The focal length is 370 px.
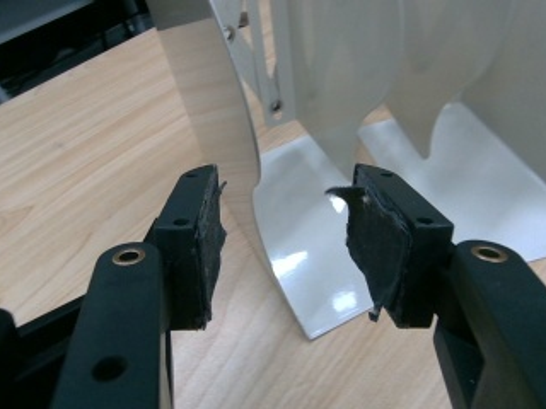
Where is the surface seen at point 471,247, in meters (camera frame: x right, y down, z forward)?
(0.040, 0.009, 0.076)

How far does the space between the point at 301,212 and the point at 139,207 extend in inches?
4.44

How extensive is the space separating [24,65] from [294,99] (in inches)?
77.96

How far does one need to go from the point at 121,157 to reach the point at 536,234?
0.284m

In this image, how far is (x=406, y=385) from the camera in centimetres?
16.6

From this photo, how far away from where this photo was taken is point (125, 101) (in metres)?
0.347

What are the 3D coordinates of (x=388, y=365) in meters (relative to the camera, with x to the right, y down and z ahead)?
(0.053, 0.075, 0.172)

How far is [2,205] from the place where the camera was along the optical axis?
0.270 metres

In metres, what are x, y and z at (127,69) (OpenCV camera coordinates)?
(-0.157, -0.146, 0.389)

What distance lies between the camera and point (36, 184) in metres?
0.281

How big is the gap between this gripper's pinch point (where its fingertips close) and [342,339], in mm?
95

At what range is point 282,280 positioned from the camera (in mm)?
205

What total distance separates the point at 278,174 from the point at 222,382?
0.454 ft

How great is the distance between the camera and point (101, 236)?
0.241 m

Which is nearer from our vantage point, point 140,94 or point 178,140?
point 178,140

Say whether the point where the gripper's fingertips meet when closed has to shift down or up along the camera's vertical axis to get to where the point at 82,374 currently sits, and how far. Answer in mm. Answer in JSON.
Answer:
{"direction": "down", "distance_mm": 16}

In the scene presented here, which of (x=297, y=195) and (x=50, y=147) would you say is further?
(x=50, y=147)

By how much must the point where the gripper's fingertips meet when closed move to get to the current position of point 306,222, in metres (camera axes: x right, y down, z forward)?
(0.014, 0.005, 0.116)

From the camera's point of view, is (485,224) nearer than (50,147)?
Yes

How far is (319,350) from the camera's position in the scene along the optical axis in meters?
0.180

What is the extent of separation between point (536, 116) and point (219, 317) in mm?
222

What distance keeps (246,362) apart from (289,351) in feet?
0.070

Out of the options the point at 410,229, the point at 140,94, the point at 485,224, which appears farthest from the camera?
the point at 140,94

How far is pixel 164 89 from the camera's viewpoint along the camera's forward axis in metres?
0.353

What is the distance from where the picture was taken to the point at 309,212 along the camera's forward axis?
0.234 metres

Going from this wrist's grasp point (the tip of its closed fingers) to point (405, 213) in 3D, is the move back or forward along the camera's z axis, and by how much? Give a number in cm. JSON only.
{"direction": "back", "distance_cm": 3.1}

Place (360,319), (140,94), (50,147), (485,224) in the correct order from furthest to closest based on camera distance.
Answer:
1. (140,94)
2. (50,147)
3. (485,224)
4. (360,319)
